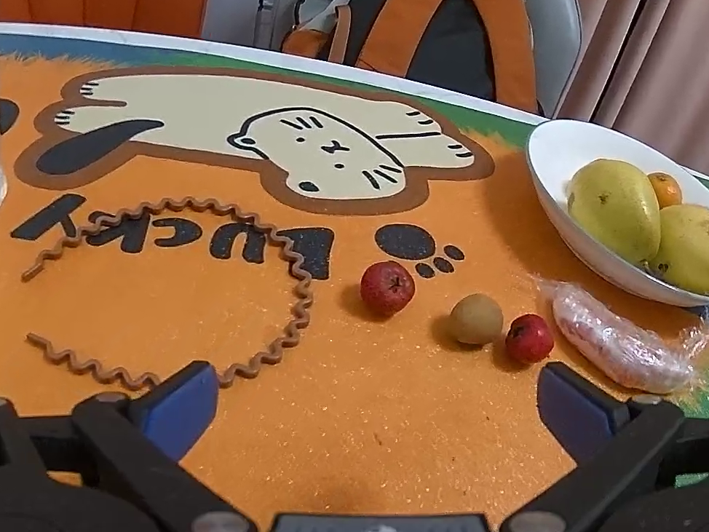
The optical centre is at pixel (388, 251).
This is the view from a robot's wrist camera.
Give three numbers, x, y, z, in cm: the position of the wavy brown hairband relative to the camera, with axes x forward, y right, z up.
(25.9, -3.7, -3.5)
